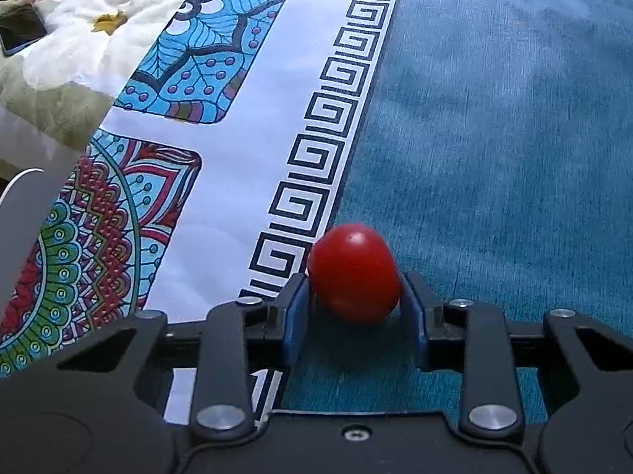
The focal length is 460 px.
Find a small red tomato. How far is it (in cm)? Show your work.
Position in the image: (354, 273)
Edge pixels: (321, 238), (391, 312)
Size in the image = √((391 - 321)² + (312 - 238)²) = 102 px
True size ≈ 3.5 cm
Distance = focal length · true size / size in the image = 460 · 3.5 / 102 = 15.8 cm
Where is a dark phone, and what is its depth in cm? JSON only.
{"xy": [20, 29], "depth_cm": 55.5}
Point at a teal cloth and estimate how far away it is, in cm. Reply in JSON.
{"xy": [520, 123], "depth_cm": 21.2}
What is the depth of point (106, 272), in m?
0.176
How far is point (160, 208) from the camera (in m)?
0.191
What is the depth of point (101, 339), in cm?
8.4
